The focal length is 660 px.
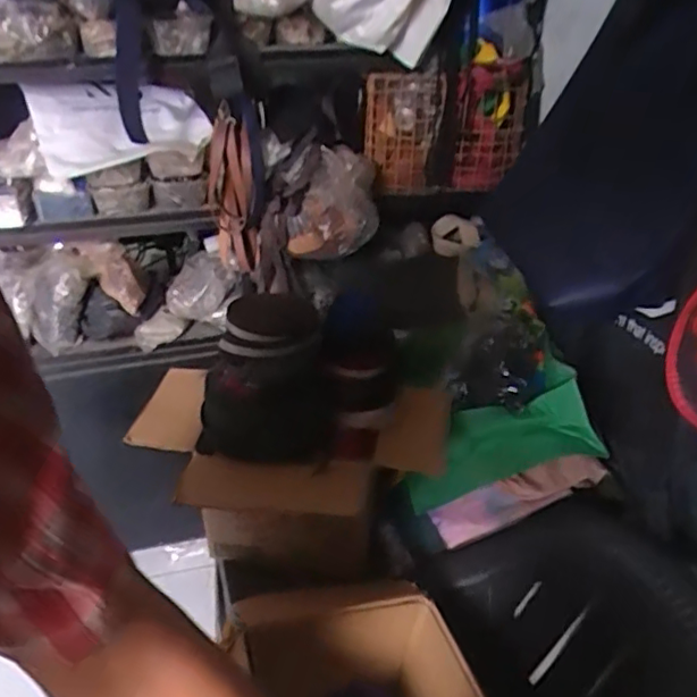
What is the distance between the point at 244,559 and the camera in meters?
1.055

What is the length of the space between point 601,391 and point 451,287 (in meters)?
0.416

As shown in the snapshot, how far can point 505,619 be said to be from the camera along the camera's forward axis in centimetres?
98.3

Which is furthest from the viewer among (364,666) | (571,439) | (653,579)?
(571,439)

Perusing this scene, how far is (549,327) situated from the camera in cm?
120.6

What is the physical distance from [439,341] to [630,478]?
1.480 feet

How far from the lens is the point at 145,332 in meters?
1.316

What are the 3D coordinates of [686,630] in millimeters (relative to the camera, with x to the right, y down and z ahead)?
(393, 328, 768)

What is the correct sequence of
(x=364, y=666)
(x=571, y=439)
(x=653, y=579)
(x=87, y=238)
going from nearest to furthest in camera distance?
(x=653, y=579), (x=364, y=666), (x=571, y=439), (x=87, y=238)

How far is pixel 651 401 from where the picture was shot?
3.242 feet

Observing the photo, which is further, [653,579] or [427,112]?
[427,112]

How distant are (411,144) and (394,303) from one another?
1.052 ft

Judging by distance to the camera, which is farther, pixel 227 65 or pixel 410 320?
pixel 410 320

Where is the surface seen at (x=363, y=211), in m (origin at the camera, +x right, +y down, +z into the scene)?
(0.027, -0.239, 1.154)

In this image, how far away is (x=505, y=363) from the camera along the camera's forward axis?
117.7cm

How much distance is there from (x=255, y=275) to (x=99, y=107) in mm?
387

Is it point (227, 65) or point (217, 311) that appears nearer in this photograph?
point (227, 65)

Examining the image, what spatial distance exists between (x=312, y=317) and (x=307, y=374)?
0.298 feet

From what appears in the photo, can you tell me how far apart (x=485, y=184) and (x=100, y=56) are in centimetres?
69.3

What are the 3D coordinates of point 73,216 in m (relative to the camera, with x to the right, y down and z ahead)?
(-0.485, -0.233, 1.164)

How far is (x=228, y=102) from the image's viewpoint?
1.064 meters

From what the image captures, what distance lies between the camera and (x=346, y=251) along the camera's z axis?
127.0cm

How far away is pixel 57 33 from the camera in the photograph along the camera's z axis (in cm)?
98.8
